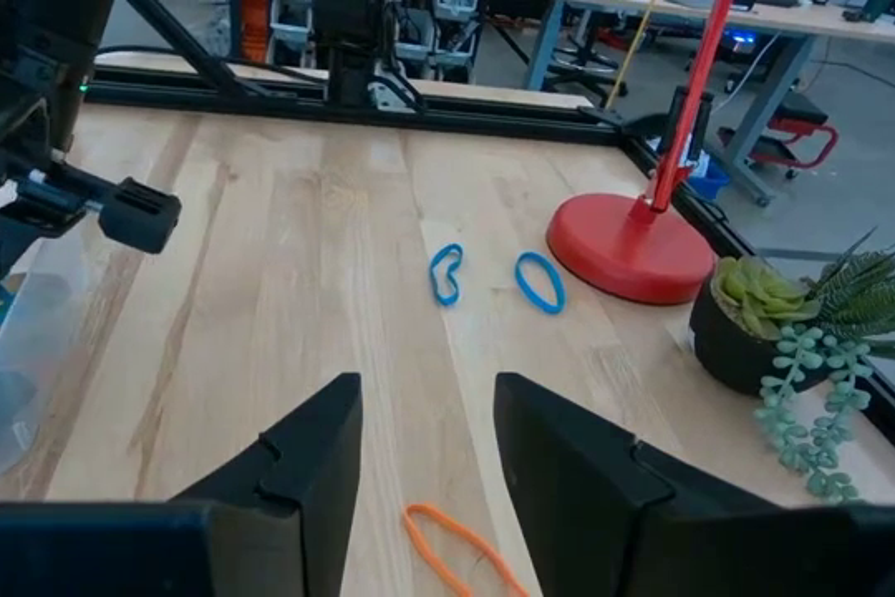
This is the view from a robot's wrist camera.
From the fingertips, the distance to the plant at pixel (763, 300) comes to 14 inches.
